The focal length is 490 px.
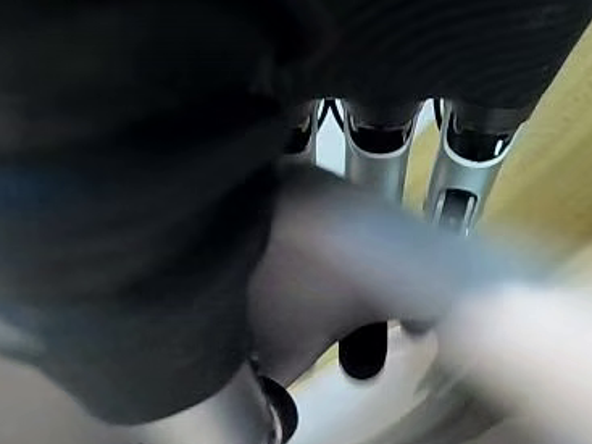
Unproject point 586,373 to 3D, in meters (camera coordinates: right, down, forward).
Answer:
(0.051, 0.027, 0.080)

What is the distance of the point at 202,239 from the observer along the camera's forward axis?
0.06 meters

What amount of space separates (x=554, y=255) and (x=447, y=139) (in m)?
0.08

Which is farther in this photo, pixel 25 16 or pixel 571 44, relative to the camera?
pixel 571 44

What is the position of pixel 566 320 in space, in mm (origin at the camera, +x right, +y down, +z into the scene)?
(46, 17, 78)

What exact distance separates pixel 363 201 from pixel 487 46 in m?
0.03

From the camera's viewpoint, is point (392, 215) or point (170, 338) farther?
point (392, 215)

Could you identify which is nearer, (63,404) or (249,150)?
(249,150)

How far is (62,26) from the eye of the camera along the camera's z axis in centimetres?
4.3

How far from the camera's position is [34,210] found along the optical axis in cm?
4.8

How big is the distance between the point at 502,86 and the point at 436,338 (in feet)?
0.15

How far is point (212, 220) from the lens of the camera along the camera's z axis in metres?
0.06

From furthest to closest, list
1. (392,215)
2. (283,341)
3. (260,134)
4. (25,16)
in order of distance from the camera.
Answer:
(283,341), (392,215), (260,134), (25,16)

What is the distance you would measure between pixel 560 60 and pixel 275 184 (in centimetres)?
5.2

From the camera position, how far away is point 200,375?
0.07 metres

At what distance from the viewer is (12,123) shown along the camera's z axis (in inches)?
1.75

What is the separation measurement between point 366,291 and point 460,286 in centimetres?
2.1

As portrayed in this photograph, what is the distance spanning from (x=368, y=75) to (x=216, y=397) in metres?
0.06

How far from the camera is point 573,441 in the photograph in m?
0.10

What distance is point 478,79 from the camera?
0.08 metres

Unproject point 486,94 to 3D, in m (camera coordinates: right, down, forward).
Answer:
(0.034, -0.022, 0.087)

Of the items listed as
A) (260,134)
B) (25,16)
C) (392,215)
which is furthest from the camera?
(392,215)

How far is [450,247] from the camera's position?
0.288 feet
